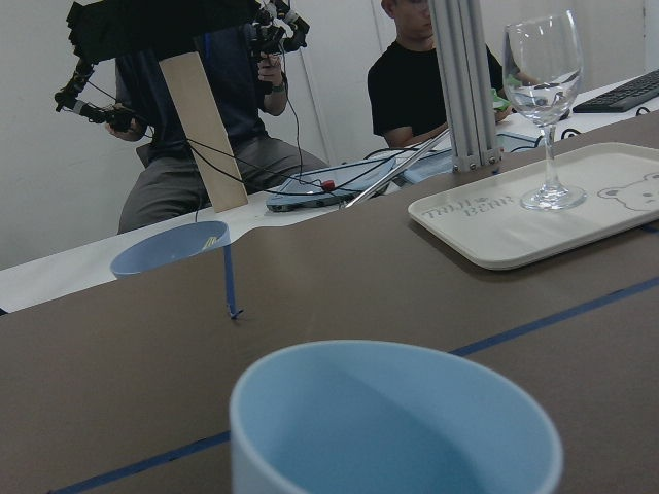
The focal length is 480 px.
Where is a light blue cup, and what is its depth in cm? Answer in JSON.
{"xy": [428, 414], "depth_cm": 17.2}
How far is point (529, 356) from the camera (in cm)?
35.7
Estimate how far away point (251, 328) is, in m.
0.506
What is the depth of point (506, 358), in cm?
36.1
